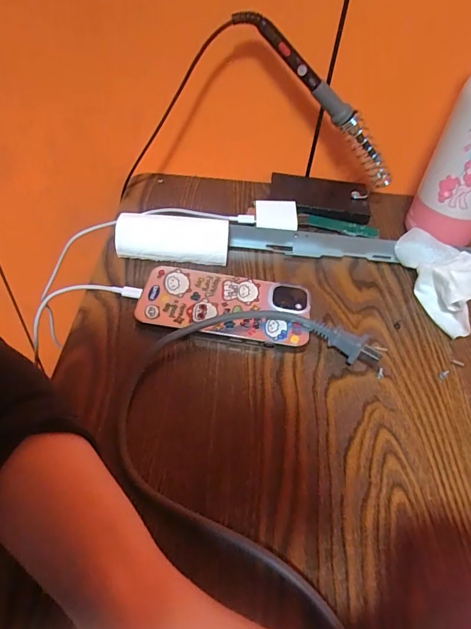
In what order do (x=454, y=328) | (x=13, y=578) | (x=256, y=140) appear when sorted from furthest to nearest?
(x=256, y=140), (x=454, y=328), (x=13, y=578)

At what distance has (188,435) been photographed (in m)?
0.286

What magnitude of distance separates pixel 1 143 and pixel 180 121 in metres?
0.251

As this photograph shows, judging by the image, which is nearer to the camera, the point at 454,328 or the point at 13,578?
the point at 13,578

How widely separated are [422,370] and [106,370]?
251mm

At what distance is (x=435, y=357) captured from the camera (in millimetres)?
347

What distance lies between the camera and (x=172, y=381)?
1.035ft

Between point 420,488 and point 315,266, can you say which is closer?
point 420,488

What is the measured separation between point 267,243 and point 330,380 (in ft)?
0.541

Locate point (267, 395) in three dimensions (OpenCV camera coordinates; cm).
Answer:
(2.4, 6.1, 31.3)

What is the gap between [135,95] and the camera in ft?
1.188

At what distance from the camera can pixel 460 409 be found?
315mm

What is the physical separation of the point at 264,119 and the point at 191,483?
19.72 inches

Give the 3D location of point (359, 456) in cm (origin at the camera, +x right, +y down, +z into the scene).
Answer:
(8.5, 9.7, 28.5)

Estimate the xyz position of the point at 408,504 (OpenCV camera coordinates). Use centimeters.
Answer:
(11.0, 12.1, 26.6)

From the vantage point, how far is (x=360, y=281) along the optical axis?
0.403m

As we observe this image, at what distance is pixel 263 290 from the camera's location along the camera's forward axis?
1.225ft

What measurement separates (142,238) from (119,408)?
16.2 cm

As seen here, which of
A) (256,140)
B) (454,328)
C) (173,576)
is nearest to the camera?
(173,576)

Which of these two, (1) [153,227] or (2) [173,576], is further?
(1) [153,227]

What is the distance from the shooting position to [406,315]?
0.379 meters

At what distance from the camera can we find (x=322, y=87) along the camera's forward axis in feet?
1.284

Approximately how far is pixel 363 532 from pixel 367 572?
0.071ft
